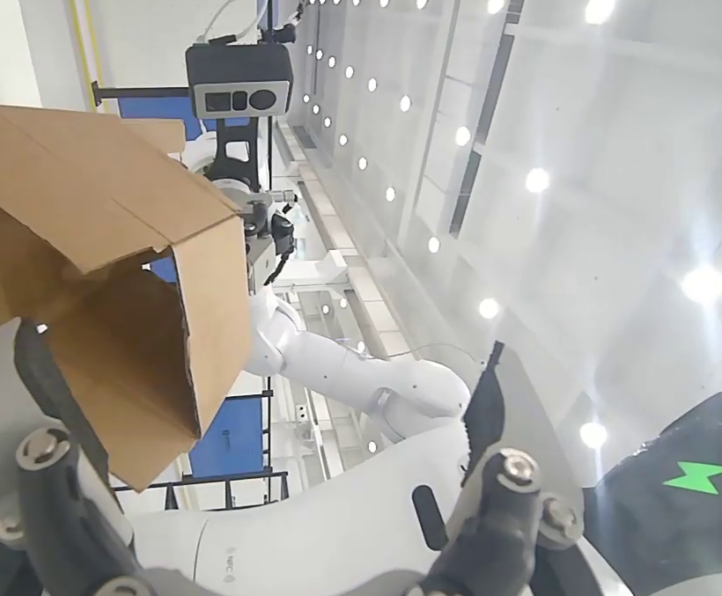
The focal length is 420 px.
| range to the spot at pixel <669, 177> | 429.8 centimeters |
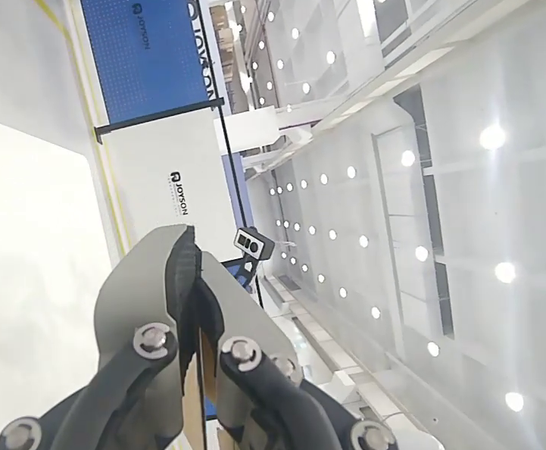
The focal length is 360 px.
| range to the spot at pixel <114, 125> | 315.1 centimeters |
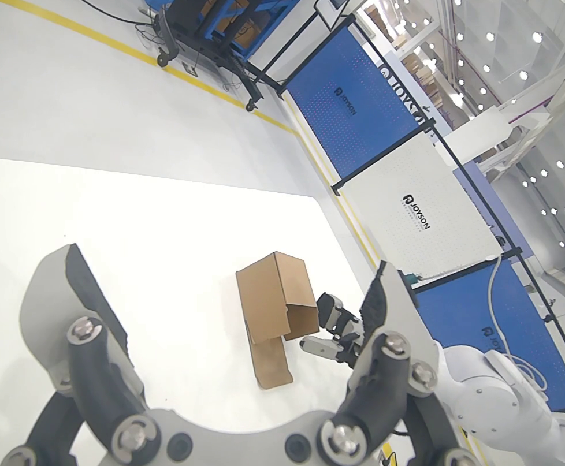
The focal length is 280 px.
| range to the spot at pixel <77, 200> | 27.6 centimeters |
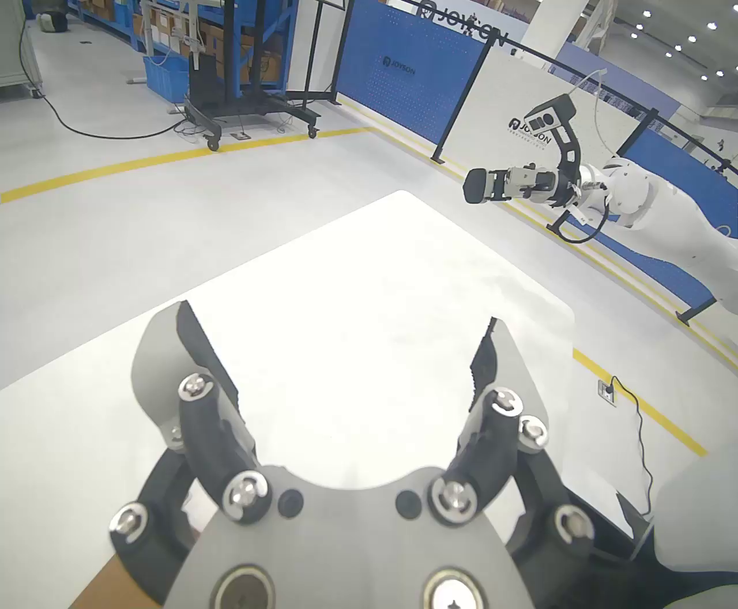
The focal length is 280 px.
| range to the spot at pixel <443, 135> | 287.9 centimeters |
